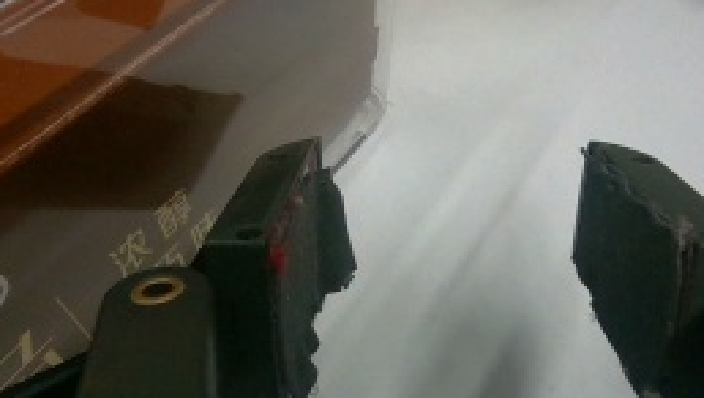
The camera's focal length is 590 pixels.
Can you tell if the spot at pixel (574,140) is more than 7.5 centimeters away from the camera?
Yes.
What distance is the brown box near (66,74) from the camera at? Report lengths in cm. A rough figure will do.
Looks like 7 centimeters.
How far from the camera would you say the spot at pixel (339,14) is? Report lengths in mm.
Depth: 110 millimeters.
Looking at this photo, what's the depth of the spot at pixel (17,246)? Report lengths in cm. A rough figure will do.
I'd say 7 centimeters.
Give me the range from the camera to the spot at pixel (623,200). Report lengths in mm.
The spot at pixel (623,200) sits about 79 millimeters away.
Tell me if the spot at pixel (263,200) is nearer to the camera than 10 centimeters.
Yes.
